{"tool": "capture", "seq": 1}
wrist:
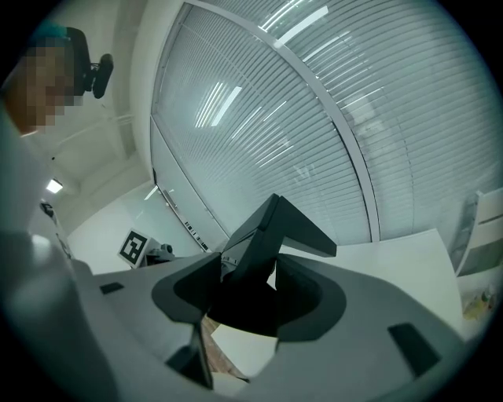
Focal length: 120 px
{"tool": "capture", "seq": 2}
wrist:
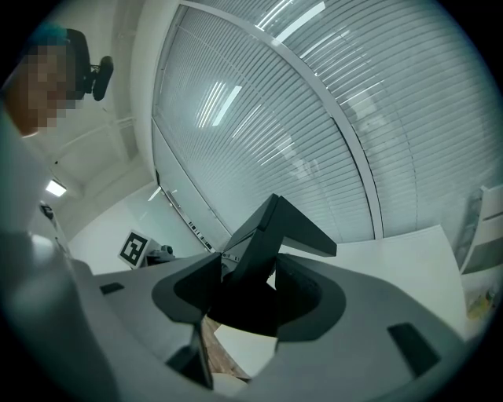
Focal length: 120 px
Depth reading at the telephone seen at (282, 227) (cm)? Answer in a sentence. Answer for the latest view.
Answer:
The camera is 9.7 centimeters from the telephone seen at (282, 227).
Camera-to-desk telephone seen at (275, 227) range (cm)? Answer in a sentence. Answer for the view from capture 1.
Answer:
Its depth is about 9.5 centimeters.
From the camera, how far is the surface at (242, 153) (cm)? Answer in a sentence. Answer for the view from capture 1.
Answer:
It's 56.5 centimeters away.
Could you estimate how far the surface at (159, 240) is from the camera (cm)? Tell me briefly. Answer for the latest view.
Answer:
228.1 centimeters or so.
